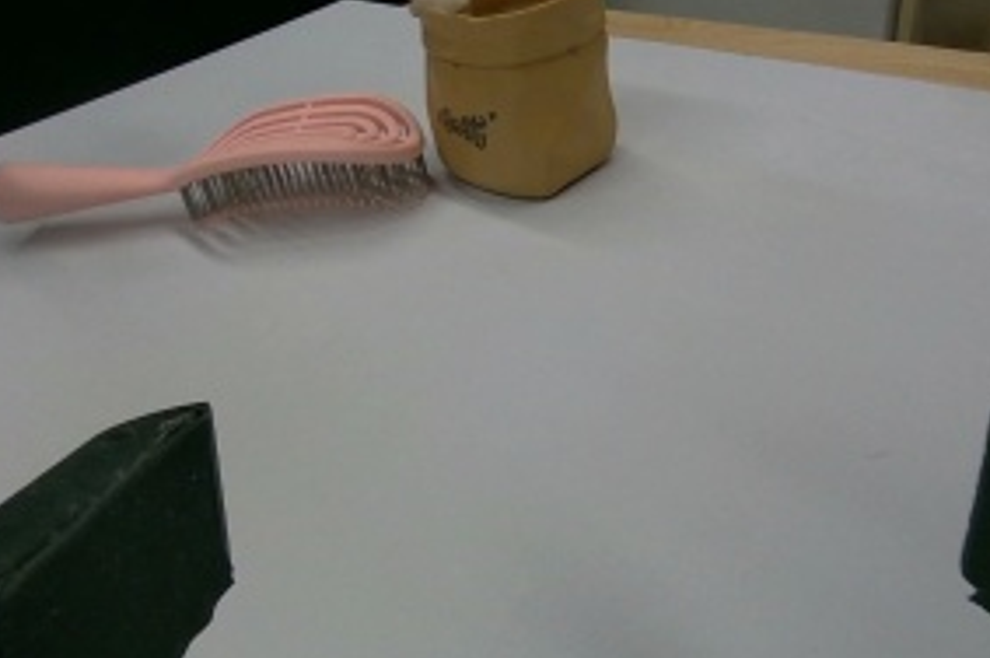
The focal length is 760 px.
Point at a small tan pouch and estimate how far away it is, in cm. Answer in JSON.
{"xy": [515, 75], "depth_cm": 29.0}
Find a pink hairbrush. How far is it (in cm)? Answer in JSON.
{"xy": [243, 155], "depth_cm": 33.7}
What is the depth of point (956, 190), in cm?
28.1
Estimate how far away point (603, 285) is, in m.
0.272
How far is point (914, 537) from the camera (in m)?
0.175
